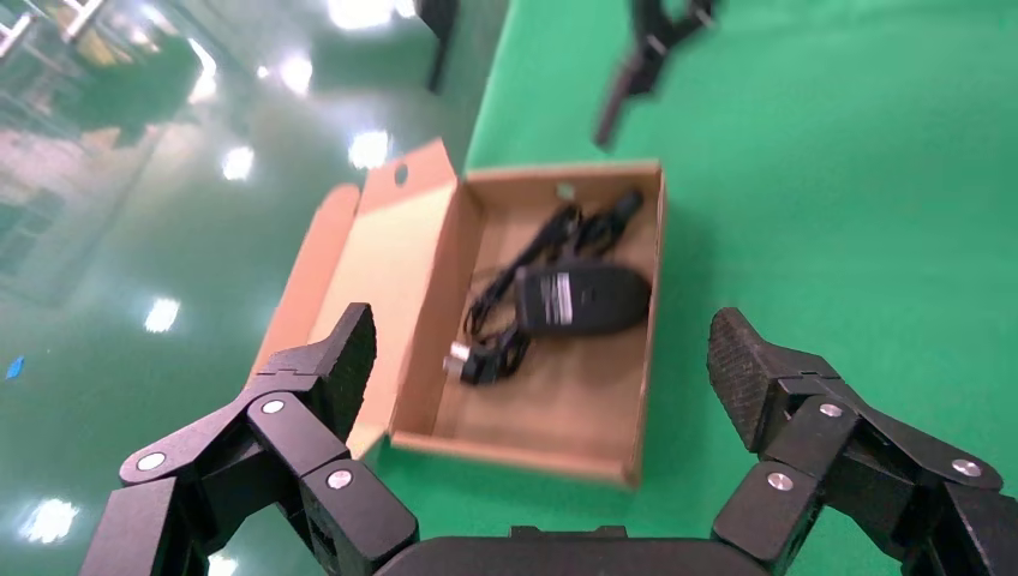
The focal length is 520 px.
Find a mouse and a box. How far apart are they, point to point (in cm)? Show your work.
Mouse: at (581, 298), depth: about 37.2 cm
Box: at (528, 445), depth: about 38.6 cm
Gap in the image plane: about 11.5 cm
Depth gap = 38.6 - 37.2 = 1.4 cm
Straight-line distance = sqrt(gap in the image plane^2 + depth gap^2) = sqrt(11.5^2 + 1.4^2) = 11.6 cm
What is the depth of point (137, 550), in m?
0.07
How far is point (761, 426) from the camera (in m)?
0.12
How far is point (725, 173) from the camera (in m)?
0.43
